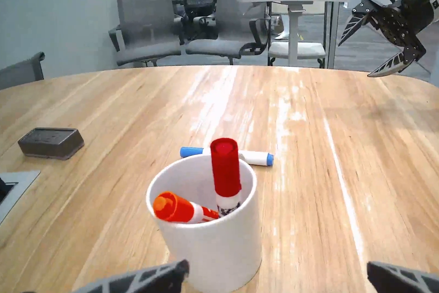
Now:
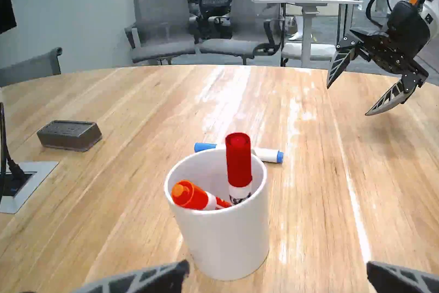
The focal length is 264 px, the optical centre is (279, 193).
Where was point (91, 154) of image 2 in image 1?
[73, 163]
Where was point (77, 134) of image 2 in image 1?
[58, 142]
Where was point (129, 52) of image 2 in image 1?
[113, 55]
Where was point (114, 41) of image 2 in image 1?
[97, 44]
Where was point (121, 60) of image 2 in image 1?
[105, 64]
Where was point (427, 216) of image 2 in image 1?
[423, 217]
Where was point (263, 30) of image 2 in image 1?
[249, 30]
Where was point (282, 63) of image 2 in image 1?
[269, 63]
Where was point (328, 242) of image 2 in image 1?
[323, 248]
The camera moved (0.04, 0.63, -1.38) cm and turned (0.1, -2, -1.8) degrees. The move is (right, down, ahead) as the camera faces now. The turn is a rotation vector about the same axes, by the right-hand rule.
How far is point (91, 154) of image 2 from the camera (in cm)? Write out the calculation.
Same point in image 1: (73, 163)
Lens distortion: too large to triangulate
Estimated depth ~ 41.0 cm
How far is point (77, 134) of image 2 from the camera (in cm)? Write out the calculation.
Same point in image 1: (58, 142)
Lens distortion: too large to triangulate
Estimated depth ~ 40.2 cm
